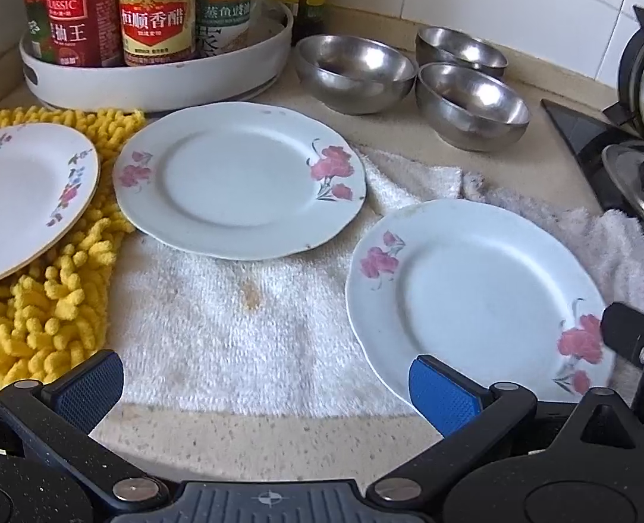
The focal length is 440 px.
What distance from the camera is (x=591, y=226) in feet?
1.140

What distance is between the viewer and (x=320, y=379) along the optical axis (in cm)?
21.8

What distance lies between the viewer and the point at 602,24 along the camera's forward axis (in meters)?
0.487

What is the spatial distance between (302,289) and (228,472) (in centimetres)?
11.0

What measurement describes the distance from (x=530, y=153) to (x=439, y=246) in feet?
0.750

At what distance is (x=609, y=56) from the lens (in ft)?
1.712

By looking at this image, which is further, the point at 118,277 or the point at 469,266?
the point at 469,266

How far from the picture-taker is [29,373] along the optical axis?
17.4 cm

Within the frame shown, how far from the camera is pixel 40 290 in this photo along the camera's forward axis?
0.202 m

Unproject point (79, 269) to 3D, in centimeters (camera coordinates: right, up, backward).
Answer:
(-13.4, -0.5, -22.1)

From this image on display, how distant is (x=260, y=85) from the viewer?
0.406m

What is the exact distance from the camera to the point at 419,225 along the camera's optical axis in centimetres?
28.5

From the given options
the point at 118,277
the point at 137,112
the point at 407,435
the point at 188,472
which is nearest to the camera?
the point at 188,472

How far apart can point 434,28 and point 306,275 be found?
387mm

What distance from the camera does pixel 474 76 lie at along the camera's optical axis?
412 millimetres

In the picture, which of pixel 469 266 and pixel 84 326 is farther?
pixel 469 266

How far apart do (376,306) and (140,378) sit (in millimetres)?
128

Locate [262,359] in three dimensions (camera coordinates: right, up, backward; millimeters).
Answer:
(-30, -50, -220)

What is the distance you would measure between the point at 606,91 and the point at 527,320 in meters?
0.532

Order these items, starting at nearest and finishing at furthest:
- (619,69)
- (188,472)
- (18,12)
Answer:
1. (188,472)
2. (18,12)
3. (619,69)

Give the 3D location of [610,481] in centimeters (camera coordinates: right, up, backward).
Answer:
(5.0, -3.7, -5.7)

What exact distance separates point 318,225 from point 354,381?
10.1 centimetres

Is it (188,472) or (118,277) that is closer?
(188,472)
